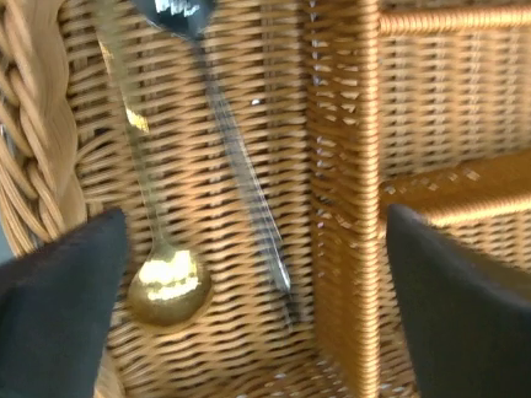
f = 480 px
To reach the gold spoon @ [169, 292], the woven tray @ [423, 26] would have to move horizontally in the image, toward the left.
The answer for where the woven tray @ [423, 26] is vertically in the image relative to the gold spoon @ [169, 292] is up.
